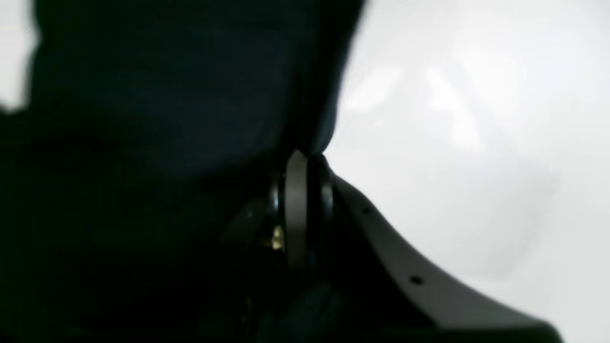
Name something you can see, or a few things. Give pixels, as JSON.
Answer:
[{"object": "black cloth", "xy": [166, 95]}]

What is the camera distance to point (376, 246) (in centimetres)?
6.4

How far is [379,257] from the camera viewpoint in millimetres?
61

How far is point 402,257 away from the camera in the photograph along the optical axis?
61mm

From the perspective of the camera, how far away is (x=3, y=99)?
125 millimetres
